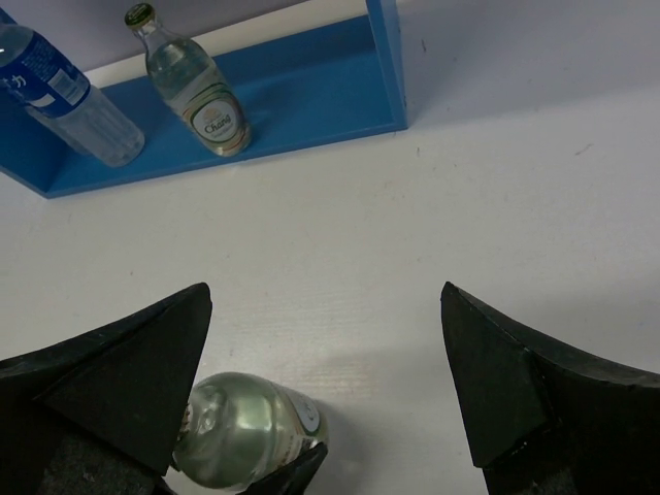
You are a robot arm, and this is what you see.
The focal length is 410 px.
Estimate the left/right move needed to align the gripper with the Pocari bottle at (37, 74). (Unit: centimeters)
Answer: Should be 30.3cm left.
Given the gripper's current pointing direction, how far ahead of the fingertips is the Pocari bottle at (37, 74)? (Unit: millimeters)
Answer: About 311mm along the axis.
